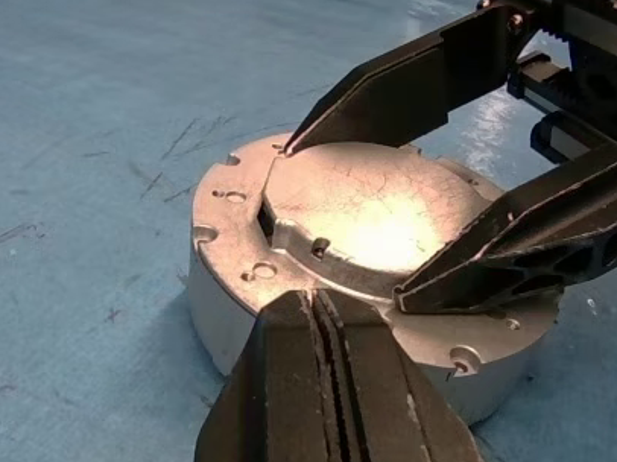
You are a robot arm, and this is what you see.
Work out how far point column 382, row 158 is from the motor housing at pixel column 230, row 318. 6.3 centimeters
Give me the depth of the motor housing at pixel column 230, row 318. 12.8 centimeters
Camera distance of point column 157, row 49? 34.0 centimeters
From where this photo was taken, how far away is point column 49, row 75? 28.9 centimeters
Range to point column 75, row 90? 27.8 centimeters
